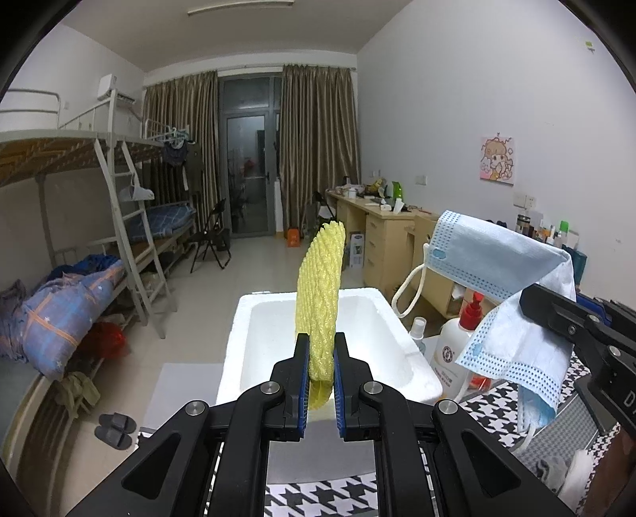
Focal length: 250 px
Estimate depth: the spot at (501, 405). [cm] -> Approximately 27.8 cm.
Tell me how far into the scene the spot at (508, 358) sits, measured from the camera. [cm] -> Approximately 9.3 cm.
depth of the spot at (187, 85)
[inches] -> Approximately 93.5 in.
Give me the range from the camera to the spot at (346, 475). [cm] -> Approximately 21.7 cm.
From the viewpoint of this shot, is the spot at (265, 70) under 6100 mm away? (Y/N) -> Y.
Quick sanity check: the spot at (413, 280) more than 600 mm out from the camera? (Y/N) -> Y.
